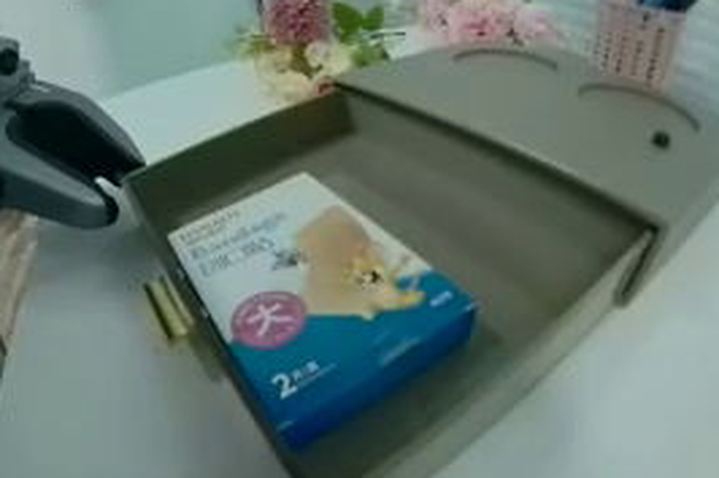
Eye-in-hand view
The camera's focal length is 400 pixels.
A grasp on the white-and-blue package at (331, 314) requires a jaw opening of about seven centimetres.
